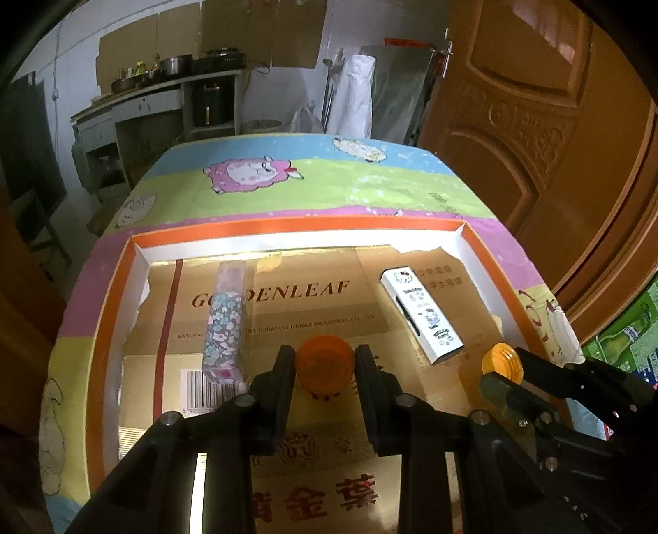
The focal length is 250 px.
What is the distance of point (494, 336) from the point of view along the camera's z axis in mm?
170

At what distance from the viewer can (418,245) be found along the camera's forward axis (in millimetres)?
220

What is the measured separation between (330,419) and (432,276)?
0.143 meters

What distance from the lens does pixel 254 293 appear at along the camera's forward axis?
170 millimetres

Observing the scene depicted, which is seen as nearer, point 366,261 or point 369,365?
point 369,365

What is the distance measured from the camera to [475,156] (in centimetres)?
61.3

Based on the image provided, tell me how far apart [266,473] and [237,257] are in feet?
0.503

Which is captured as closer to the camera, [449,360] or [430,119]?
[449,360]

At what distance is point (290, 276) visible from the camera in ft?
0.605

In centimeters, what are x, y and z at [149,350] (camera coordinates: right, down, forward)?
(-11.3, 4.0, 12.9)

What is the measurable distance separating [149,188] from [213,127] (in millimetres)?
1351

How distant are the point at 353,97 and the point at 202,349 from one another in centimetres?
136.2

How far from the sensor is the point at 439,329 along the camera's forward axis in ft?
0.499

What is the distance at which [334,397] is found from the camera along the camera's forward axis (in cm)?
13.0

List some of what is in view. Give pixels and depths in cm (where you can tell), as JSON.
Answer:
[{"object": "colourful cartoon sheep cloth", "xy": [288, 177], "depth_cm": 28.8}, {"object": "cardboard-lined tray", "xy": [300, 234], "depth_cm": 19.2}, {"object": "orange bottle cap", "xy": [326, 362], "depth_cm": 11.9}, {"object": "floral patterned box", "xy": [228, 318], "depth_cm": 13.2}, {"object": "brown wooden door", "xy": [535, 123]}]

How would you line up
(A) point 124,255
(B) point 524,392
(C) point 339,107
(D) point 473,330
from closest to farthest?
(B) point 524,392, (A) point 124,255, (D) point 473,330, (C) point 339,107

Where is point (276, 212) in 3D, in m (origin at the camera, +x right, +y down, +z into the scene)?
(-0.049, -0.073, 0.238)

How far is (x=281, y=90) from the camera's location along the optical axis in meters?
1.410
